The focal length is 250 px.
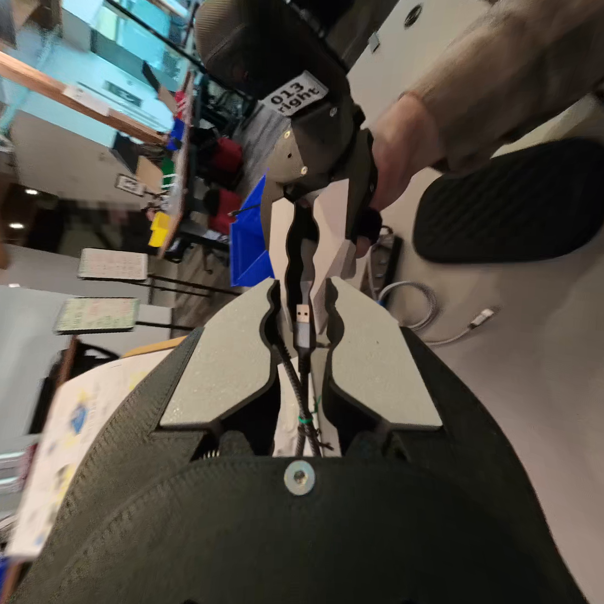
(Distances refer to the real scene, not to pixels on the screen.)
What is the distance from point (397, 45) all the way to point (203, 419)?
0.69m

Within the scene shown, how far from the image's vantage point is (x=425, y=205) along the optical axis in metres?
0.36

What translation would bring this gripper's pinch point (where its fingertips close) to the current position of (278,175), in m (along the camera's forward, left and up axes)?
(0.052, 0.018, 0.087)

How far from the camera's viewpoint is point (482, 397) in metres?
0.29

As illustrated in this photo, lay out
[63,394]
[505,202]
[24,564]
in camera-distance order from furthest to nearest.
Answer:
[24,564], [63,394], [505,202]

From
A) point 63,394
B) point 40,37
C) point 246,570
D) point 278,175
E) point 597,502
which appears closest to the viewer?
point 246,570

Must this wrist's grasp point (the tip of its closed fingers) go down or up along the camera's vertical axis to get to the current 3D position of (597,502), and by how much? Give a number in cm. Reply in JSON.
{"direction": "down", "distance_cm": 18.1}

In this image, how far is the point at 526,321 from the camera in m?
0.27

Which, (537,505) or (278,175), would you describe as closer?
(537,505)

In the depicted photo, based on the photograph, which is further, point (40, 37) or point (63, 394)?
point (40, 37)

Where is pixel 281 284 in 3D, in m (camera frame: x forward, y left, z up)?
(0.182, 0.015, 0.013)

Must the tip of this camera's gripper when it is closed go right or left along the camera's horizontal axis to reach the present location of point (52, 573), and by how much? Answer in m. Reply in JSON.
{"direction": "left", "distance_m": 0.041}

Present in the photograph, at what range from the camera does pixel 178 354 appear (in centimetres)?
8.1

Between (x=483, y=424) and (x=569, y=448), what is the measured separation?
0.28m

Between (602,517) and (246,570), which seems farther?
(602,517)

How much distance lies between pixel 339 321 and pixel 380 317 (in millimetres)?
16

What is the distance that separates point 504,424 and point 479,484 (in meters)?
0.30

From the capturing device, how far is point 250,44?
0.12 meters

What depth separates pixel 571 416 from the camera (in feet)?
0.77

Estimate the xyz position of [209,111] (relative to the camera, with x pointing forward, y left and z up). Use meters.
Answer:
(3.626, 1.326, 2.725)

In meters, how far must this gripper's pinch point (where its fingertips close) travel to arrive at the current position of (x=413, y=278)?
0.29

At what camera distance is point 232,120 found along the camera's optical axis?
356.1 centimetres

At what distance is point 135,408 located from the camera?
0.215 ft

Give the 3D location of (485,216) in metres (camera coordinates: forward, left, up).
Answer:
(0.299, -0.217, 0.100)

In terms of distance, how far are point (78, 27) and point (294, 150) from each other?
8.05 m

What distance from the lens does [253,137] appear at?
10.222 feet

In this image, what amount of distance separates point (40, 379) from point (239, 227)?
14.216ft
